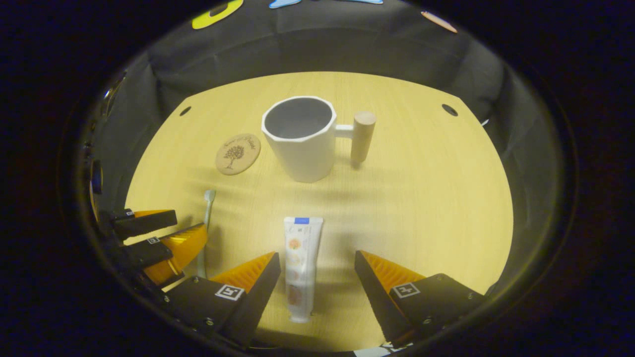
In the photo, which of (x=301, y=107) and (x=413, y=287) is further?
(x=301, y=107)

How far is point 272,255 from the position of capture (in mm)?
136

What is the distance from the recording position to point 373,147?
24.9 centimetres

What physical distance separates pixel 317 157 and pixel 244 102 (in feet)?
1.042

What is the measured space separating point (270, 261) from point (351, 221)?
0.119 meters

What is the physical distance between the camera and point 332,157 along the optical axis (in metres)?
0.209

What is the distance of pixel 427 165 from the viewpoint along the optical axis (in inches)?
8.82

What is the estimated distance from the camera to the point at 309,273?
0.526ft

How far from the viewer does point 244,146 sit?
0.875 ft

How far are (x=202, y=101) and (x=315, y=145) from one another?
546 mm

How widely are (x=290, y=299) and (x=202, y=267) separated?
0.159 metres

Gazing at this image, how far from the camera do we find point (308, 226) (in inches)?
7.42

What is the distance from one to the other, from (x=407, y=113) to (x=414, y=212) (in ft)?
0.814

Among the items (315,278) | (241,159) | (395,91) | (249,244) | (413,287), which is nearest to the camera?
(413,287)

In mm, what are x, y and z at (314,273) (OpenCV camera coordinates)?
(-5, 128, 166)

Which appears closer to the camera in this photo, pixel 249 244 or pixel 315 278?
pixel 315 278

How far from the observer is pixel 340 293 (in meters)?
0.158

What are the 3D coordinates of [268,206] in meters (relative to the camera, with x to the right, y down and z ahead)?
(-0.071, 0.039, 0.219)

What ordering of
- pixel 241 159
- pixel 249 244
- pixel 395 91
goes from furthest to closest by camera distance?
1. pixel 395 91
2. pixel 241 159
3. pixel 249 244

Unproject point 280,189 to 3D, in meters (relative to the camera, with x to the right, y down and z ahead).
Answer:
(-0.055, 0.011, 0.229)

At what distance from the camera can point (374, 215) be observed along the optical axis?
0.659 ft

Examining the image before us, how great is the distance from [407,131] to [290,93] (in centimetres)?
28.7

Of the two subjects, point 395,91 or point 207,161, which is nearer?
point 207,161
